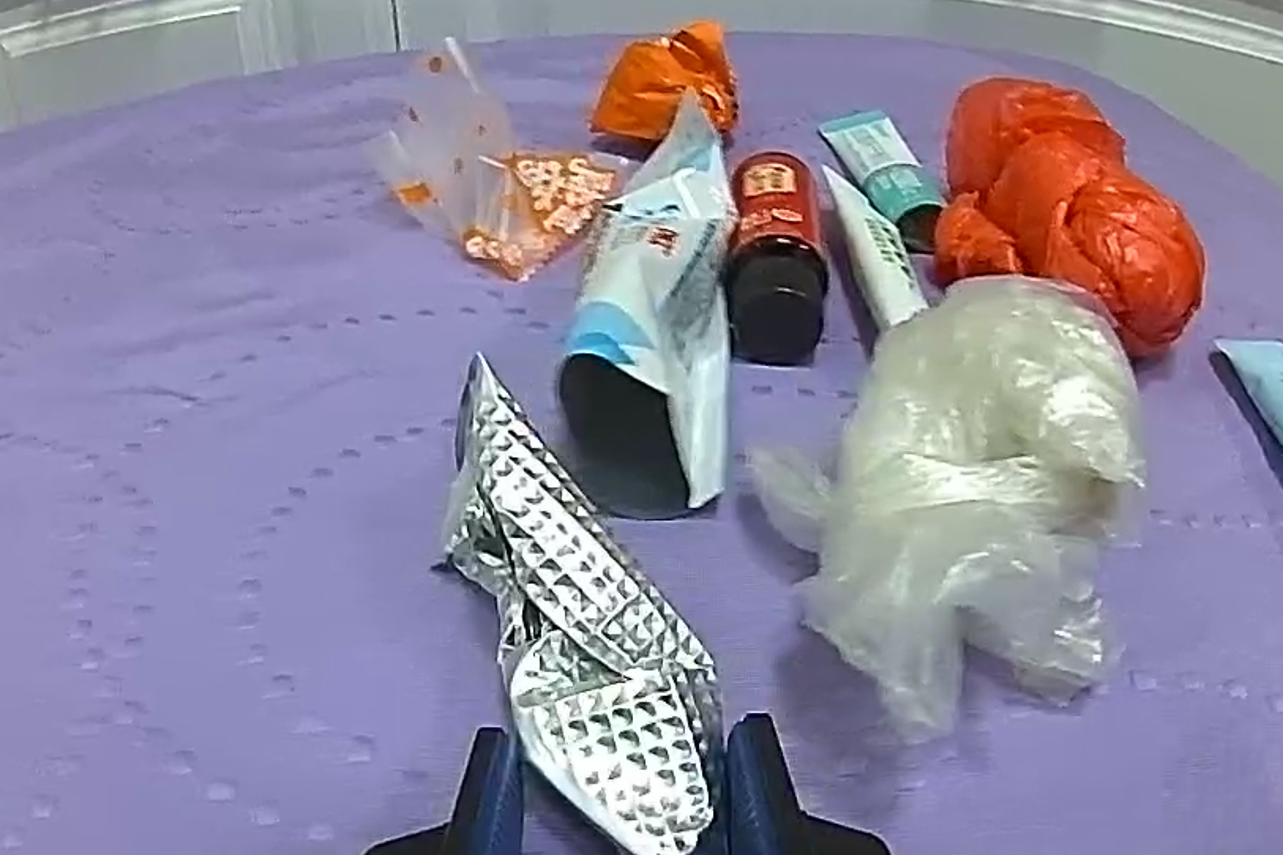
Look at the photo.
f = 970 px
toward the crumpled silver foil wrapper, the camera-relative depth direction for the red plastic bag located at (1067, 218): closer
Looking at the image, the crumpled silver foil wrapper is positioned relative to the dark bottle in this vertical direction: down.
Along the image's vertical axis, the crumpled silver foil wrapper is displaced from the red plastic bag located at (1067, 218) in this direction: down.
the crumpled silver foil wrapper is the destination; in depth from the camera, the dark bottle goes closer
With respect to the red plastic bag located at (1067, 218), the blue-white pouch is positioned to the left in the frame.
